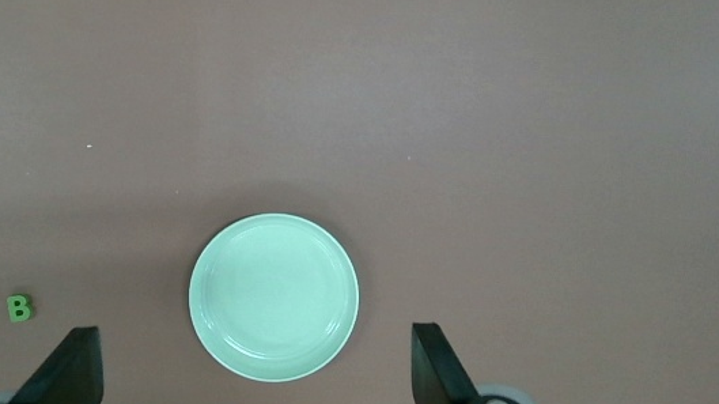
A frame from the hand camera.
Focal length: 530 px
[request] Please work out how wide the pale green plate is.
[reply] 198 mm
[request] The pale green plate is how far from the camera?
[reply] About 633 mm.
